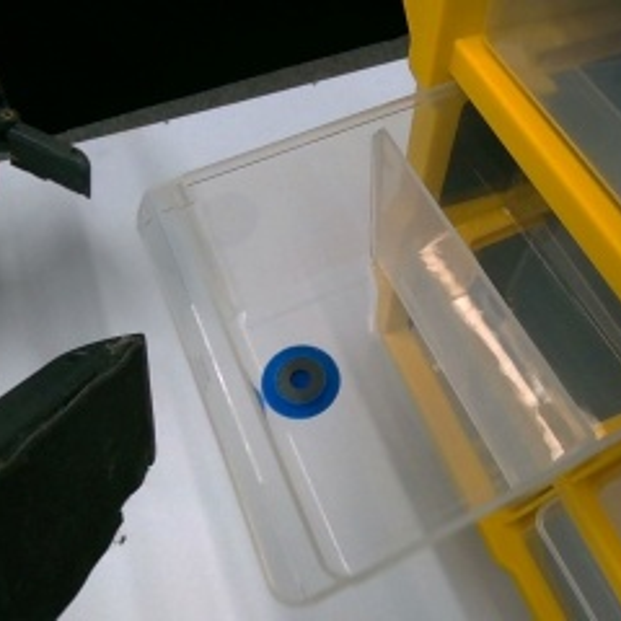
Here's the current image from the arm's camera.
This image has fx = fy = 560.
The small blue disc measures 1.1 inches across.
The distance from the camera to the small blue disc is 8.1 inches.
